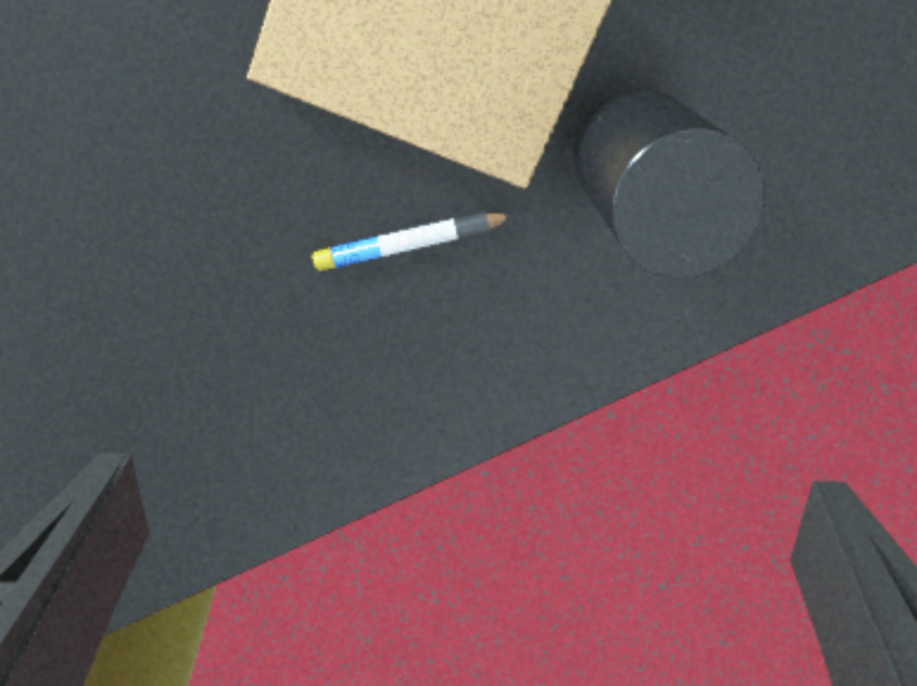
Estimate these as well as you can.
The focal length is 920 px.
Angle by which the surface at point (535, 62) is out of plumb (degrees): 90
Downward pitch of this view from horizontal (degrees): 65
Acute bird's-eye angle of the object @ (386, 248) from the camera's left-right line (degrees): 13
